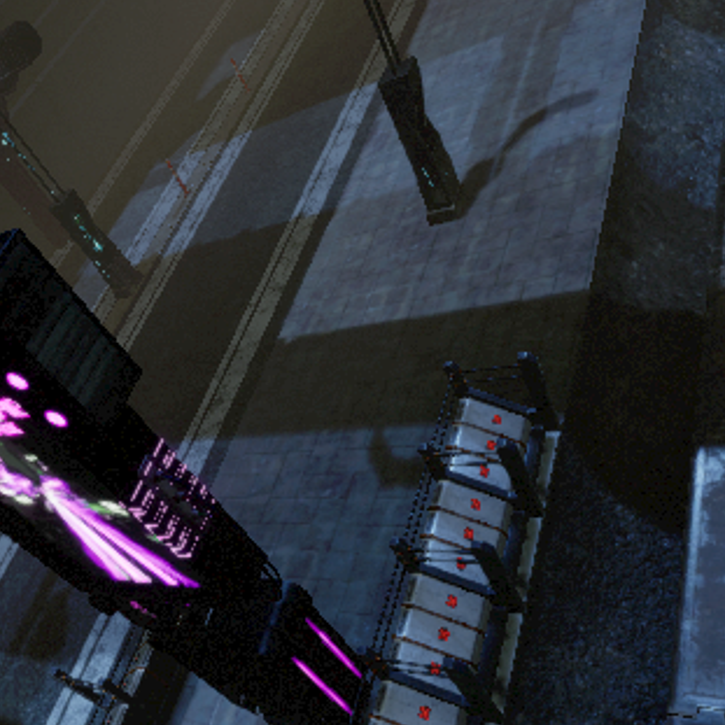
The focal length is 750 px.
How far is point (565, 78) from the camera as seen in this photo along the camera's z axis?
49.1ft

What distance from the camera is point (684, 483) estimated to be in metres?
9.39

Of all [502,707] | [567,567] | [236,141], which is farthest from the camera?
[236,141]

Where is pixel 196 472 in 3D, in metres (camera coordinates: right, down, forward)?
(-2.66, 1.76, 11.52)

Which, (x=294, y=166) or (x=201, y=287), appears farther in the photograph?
(x=294, y=166)

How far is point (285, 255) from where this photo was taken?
15027mm

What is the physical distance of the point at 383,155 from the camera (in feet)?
52.6

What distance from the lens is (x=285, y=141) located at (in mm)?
18683

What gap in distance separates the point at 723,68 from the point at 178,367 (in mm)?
10559

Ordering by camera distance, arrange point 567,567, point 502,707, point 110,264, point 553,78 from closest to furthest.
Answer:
point 502,707
point 567,567
point 553,78
point 110,264

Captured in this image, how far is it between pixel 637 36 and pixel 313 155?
248 inches

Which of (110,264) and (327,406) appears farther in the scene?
(110,264)

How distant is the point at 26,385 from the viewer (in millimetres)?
3829

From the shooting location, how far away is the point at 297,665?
20.5ft

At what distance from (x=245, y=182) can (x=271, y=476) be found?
31.0 feet

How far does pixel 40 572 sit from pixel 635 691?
29.2ft

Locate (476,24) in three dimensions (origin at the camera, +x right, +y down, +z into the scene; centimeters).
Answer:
(217, -692, 1818)

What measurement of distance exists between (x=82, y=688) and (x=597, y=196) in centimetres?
996

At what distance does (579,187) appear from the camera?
12554mm

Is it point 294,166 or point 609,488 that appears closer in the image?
point 609,488

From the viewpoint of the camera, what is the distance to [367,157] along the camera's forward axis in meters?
16.3

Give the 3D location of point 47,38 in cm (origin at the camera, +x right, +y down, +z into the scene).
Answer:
(-894, -888, 2170)

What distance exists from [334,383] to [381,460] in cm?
196
